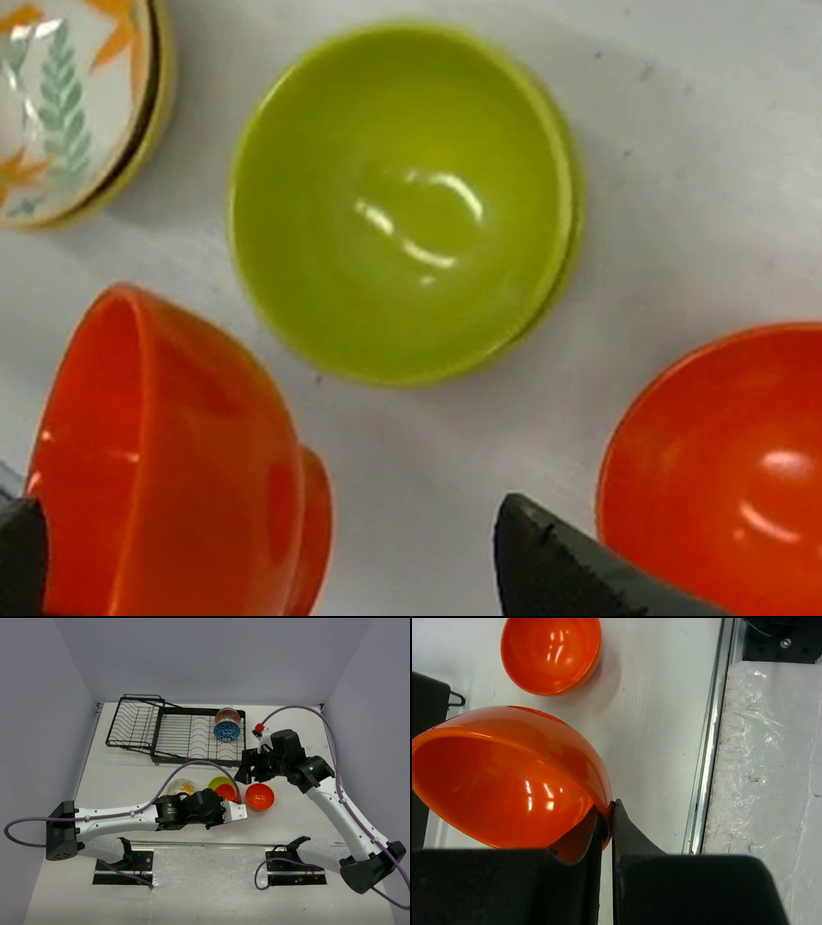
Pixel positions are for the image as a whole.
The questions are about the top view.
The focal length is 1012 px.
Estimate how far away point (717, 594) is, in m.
0.302
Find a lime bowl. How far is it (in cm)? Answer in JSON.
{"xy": [403, 198], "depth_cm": 34.2}
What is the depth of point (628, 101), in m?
0.334
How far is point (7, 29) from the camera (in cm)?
40.3
